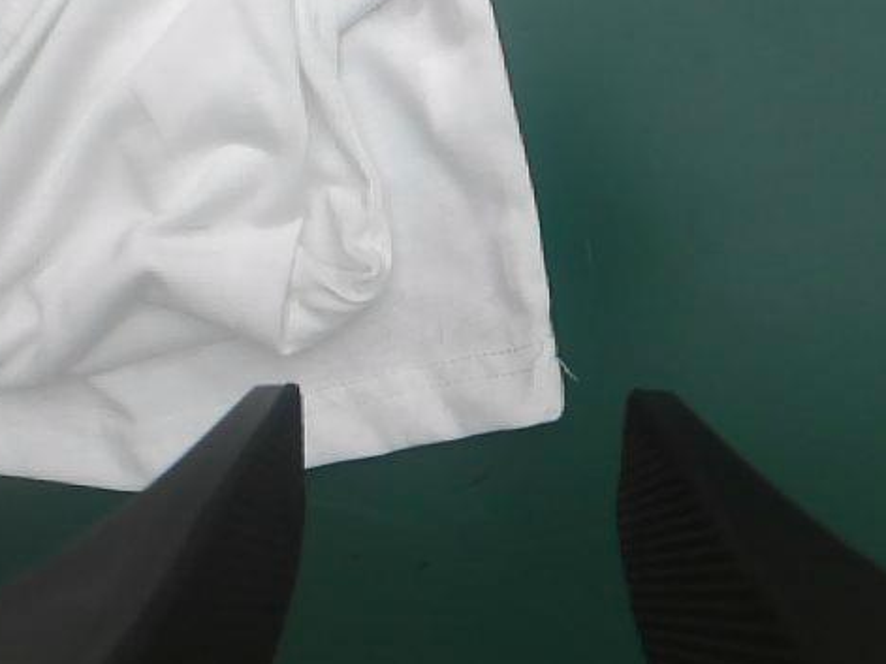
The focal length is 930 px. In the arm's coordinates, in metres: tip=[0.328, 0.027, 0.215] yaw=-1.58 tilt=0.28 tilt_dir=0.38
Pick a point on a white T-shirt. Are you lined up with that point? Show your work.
White T-shirt: at (187, 151)
Where the gripper would land: (509, 280)
Error right in the image ≈ -0.086 m
Error up in the image ≈ 0.033 m
Image right, in the arm's axes = (cos(yaw), sin(yaw)) = (cos(-1.58), sin(-1.58)) = (-0.009, -1.000)
Image up, in the arm's axes = (-sin(yaw), cos(yaw)) = (1.000, -0.009)
Move = error right × image right + error up × image up = -0.086 × (-0.009, -1.000) + 0.033 × (1.000, -0.009) = (0.034, 0.086) m
Target = tip + move = (0.328, 0.027) + (0.034, 0.086) = (0.362, 0.113) m
Length of the move = √(0.034² + 0.086²) = 0.092 m
Lined up (within 0.02 m)? 0.092 ≥ 0.02, so no
